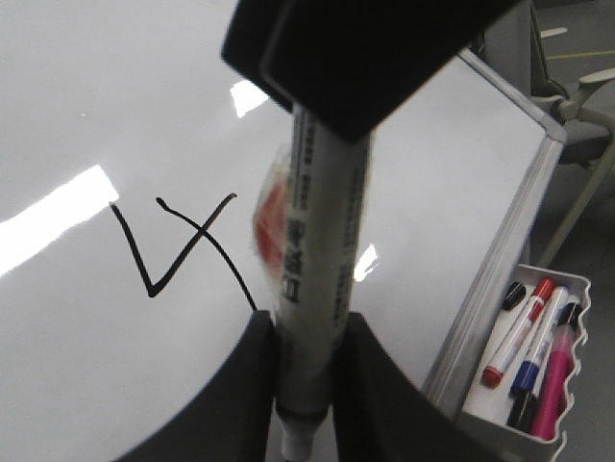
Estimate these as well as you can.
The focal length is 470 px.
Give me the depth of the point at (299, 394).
I'd estimate 10.4 centimeters.
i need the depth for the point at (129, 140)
It's roughly 23.1 centimeters from the lens.
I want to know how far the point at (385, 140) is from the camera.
It's 32.8 centimeters away.
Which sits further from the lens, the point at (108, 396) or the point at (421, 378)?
That would be the point at (421, 378).
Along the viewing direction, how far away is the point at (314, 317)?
9.7 centimeters, roughly.
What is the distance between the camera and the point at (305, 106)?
Depth: 7.8 centimeters.
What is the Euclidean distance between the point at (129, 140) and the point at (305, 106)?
Around 17.6 centimeters, point to point.
